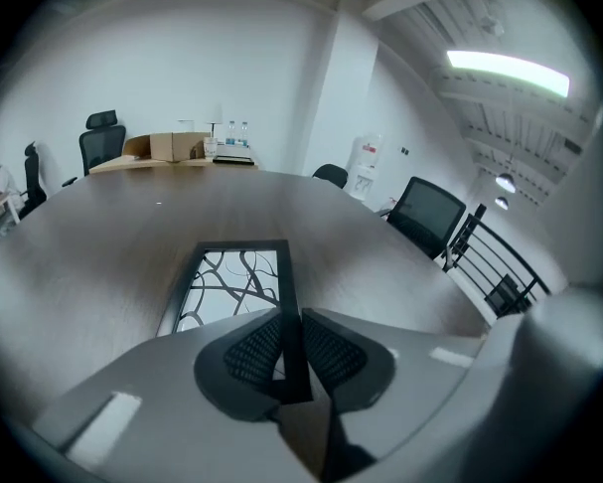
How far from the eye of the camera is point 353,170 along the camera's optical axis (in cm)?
163.2

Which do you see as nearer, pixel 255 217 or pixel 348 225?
pixel 255 217

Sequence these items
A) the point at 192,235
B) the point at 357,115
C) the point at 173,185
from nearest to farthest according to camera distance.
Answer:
1. the point at 192,235
2. the point at 173,185
3. the point at 357,115

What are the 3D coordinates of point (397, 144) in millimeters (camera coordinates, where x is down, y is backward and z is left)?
(-1366, -1703, -1376)

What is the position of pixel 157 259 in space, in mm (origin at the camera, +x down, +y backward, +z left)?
(20, -122, 153)

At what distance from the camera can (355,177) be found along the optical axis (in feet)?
5.293

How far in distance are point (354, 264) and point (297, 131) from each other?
157.9 cm

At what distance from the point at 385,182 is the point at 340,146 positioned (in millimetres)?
1125

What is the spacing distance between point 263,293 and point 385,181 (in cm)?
252.3

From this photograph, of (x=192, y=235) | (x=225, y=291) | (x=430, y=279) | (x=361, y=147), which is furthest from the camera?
(x=361, y=147)

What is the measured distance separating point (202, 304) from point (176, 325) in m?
0.028

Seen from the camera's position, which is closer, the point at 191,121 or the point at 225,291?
the point at 225,291

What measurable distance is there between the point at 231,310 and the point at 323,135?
1564 mm

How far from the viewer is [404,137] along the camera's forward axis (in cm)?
165.2

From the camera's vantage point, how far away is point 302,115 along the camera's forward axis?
1210mm

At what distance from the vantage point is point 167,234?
156 millimetres

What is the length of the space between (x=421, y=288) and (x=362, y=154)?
1.767 meters

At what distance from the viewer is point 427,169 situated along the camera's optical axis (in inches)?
84.31

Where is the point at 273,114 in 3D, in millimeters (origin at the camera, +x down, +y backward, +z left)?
(-1179, -1131, 250)

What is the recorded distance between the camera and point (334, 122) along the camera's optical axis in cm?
118.7

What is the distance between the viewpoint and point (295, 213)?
0.297m

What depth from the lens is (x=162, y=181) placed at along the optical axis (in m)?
0.289
